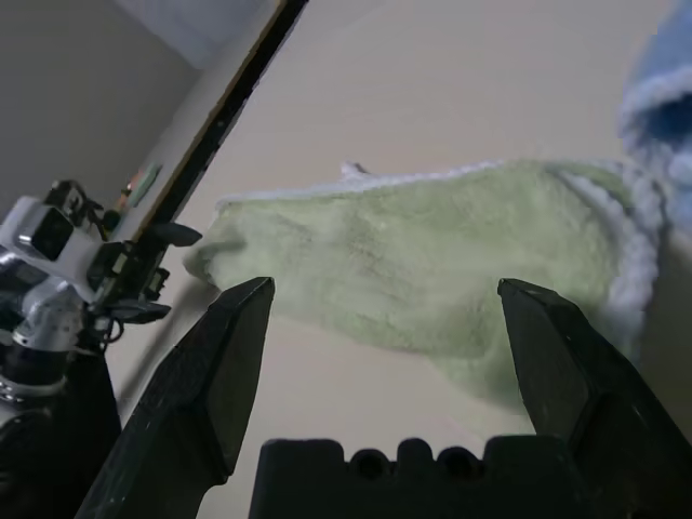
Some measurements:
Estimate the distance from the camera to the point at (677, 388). 12.5 centimetres
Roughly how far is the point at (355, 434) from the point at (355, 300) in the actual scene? 7.4 centimetres
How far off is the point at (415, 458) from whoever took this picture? 6.3 centimetres
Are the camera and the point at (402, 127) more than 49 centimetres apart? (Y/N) N
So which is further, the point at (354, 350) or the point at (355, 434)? the point at (354, 350)
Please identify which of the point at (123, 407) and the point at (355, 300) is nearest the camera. the point at (355, 300)
